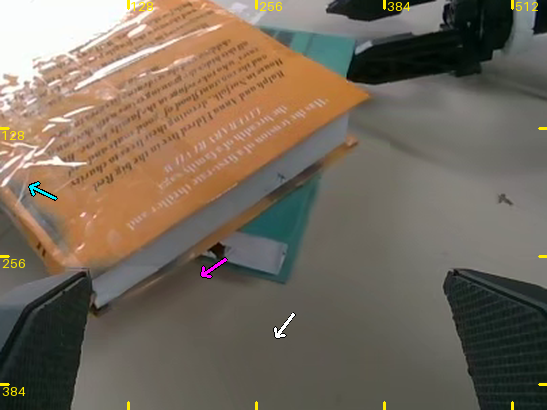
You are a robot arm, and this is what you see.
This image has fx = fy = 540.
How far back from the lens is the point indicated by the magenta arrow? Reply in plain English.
25.3 cm, roughly.
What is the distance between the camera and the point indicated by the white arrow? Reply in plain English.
Estimated at 23.3 cm.
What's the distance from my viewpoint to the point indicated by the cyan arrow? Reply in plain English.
Its depth is about 22.2 cm.
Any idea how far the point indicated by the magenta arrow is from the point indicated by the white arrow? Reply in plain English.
Best guess: 4.7 cm.
